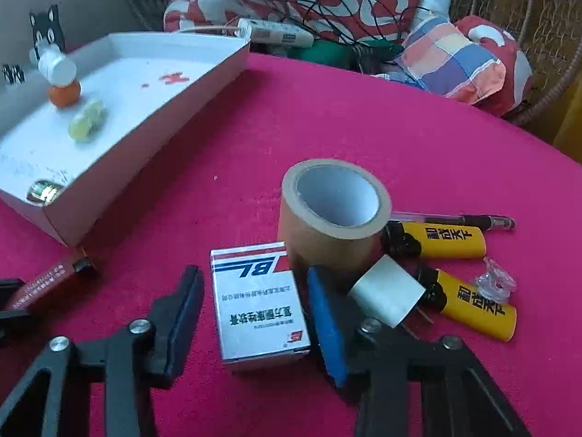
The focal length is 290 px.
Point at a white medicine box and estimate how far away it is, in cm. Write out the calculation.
Location: (258, 301)
Endpoints: (214, 310), (300, 298)
Size in the image = √((300 - 214)² + (310 - 298)²) = 87 px
True size ≈ 3.3 cm
Distance = focal length × true size / size in the image = 290 × 3.3 / 87 = 11.0 cm
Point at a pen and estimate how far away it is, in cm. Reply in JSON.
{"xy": [470, 220], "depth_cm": 15.9}
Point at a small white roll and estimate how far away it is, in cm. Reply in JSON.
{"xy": [387, 292], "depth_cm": 11.0}
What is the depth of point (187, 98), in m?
0.22
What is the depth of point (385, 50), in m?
0.51
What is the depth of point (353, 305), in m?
0.09
